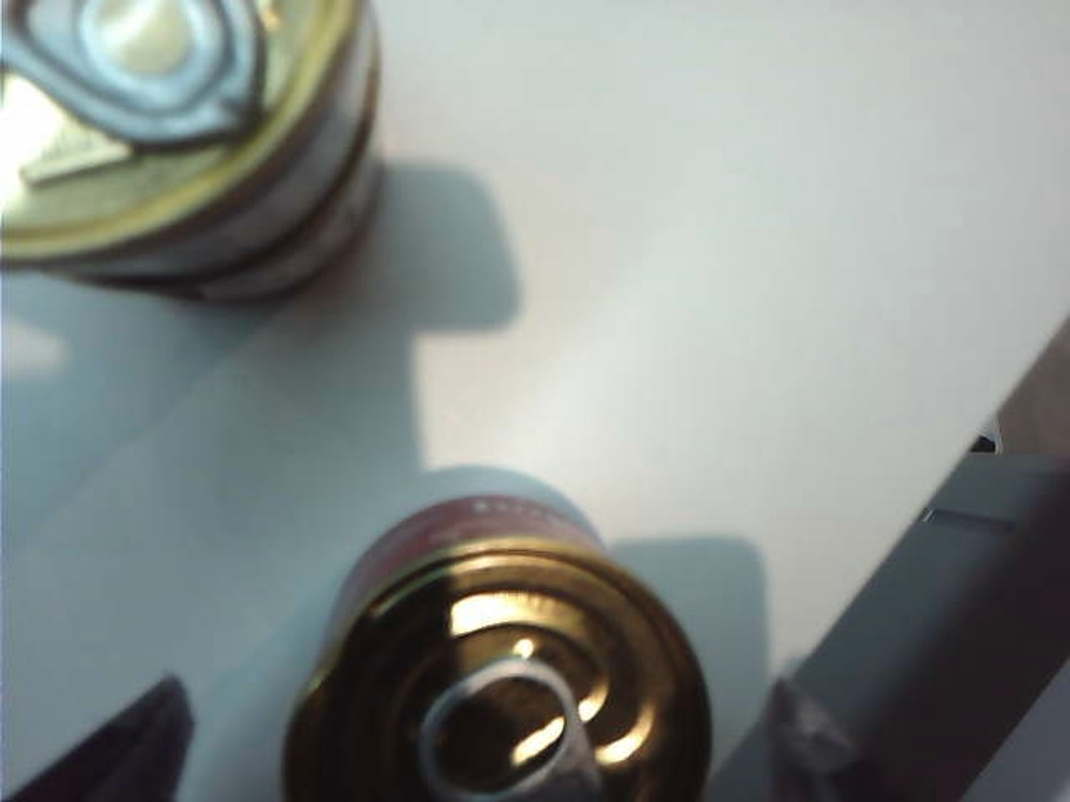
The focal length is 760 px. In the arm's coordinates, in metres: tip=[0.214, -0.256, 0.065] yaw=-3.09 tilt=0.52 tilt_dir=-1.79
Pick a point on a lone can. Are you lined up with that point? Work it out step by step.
Lone can: pixel (502, 677)
Spot straight below the gripper: (474, 703)
Error right in the picture ≈ 0.003 m
Error up in the picture ≈ 0.003 m
Picture right, in the arm's axes = (cos(yaw), sin(yaw)) = (cos(-3.09), sin(-3.09)) = (-0.999, -0.052)
Picture up, in the arm's axes = (-sin(yaw), cos(yaw)) = (0.052, -0.999)
Move = error right · picture right + error up · picture up = 0.003 · (-0.999, -0.052) + 0.003 · (0.052, -0.999) = (-0.003, -0.003) m
Target = tip + move = (0.214, -0.256) + (-0.003, -0.003) = (0.211, -0.259) m
Length of the move = √((-0.003)² + (-0.003)²) = 0.004 m
Lined up (within 0.02 m)? 0.004 < 0.02, so yes
